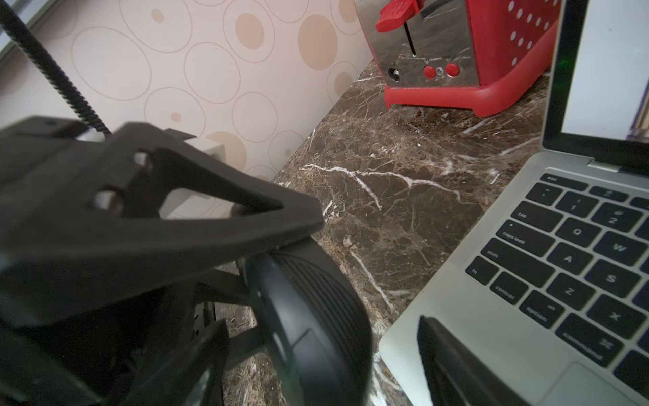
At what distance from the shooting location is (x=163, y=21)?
1.324ft

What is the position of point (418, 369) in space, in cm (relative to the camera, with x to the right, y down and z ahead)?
(7.0, 11.6, 16.8)

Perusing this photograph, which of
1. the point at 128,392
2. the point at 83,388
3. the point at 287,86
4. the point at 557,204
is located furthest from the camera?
the point at 287,86

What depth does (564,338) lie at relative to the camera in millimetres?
133

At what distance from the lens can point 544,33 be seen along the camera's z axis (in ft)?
0.719

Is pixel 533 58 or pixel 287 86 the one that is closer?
pixel 533 58

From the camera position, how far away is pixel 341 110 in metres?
0.497

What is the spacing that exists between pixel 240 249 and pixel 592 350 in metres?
0.192

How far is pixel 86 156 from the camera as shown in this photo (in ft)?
0.206

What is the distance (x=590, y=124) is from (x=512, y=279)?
0.382ft

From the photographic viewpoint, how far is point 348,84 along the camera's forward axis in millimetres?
609

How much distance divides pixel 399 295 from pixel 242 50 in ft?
1.695

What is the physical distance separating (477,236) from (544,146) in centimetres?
9.2

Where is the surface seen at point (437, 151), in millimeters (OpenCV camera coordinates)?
(138, -57, 274)

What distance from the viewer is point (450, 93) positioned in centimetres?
25.9

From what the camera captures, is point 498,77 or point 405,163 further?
point 405,163

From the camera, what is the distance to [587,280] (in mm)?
139

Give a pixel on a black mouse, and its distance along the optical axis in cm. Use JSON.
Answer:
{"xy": [316, 291], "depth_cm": 7.3}
